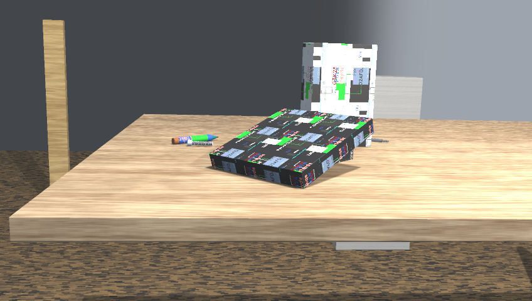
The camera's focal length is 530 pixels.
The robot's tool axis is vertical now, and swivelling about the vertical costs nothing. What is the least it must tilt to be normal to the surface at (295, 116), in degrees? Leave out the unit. 18
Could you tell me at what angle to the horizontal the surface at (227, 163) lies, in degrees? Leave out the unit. 72
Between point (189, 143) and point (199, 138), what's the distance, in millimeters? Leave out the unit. 51
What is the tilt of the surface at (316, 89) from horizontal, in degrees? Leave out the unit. 90
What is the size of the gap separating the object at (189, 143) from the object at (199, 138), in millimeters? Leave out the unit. 17
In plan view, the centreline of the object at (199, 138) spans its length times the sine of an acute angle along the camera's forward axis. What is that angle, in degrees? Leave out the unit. 40
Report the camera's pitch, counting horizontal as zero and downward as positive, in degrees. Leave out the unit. 10
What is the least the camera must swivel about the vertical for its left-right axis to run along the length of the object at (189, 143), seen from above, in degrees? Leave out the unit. 4
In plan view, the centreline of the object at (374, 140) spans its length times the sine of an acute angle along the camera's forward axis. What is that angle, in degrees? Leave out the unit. 24
